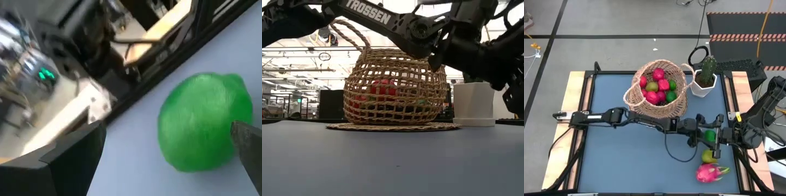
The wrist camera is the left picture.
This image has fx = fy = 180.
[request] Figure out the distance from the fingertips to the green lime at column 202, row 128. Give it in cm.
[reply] approx 2.5 cm
